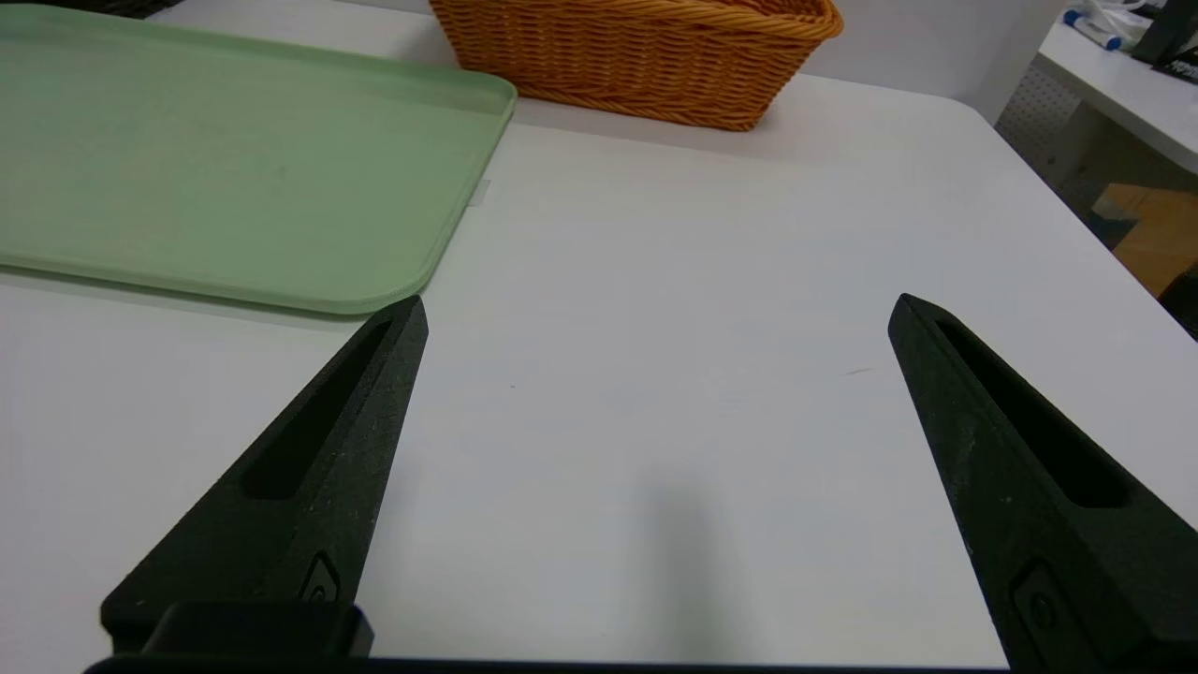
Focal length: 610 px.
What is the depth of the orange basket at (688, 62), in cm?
43.0
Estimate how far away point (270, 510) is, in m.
0.071
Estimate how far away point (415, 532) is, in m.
0.194
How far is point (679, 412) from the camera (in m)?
0.245
